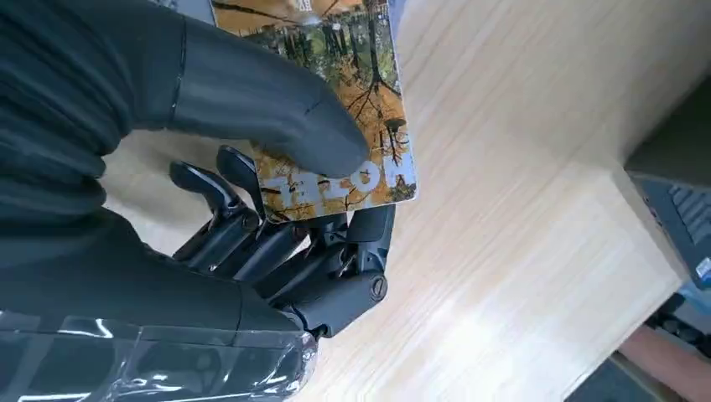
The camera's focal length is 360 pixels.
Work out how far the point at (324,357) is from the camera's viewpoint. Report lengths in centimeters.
About 22.1 cm.
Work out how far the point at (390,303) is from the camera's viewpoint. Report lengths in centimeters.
About 21.7 cm.
